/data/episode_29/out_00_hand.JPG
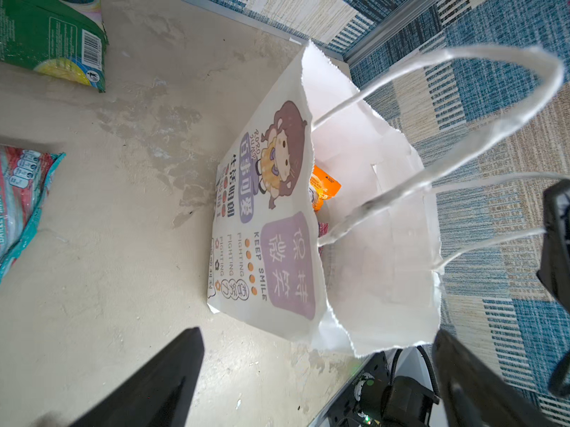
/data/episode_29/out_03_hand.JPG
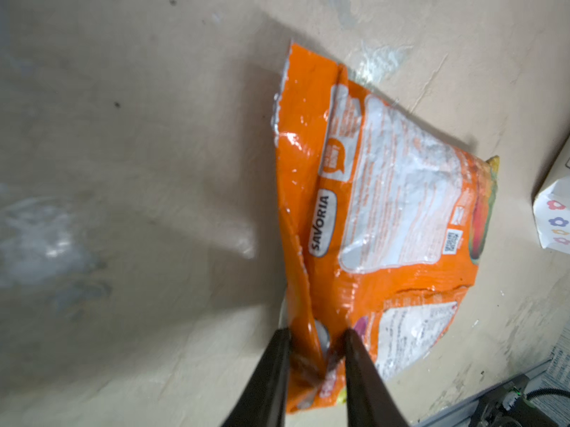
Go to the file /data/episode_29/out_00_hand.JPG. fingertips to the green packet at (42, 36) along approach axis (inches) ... 9.5
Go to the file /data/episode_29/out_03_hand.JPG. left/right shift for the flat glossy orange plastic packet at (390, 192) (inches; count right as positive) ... 1.2
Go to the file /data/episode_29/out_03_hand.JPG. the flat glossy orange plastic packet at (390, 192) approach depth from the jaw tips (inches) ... 0.8
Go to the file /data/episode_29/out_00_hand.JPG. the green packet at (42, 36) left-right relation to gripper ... left
